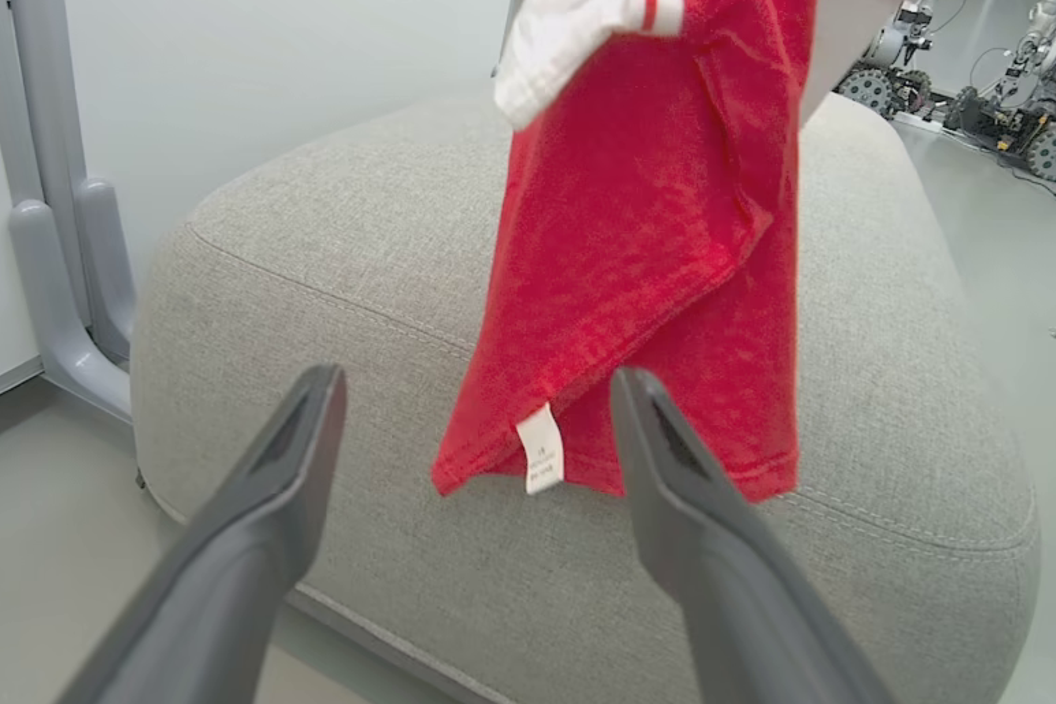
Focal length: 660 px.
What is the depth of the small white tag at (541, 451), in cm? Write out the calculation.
Real size ≈ 3.3 cm
Opposite edges: (535, 411), (547, 487)
Apparent size = √((547 - 535)² + (487 - 411)²) = 77 px
Distance = focal length × real size / apparent size = 660 × 3.3 / 77 = 28.3 cm
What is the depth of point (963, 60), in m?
2.940
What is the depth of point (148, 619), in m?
0.069
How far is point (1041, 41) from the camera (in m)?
2.513
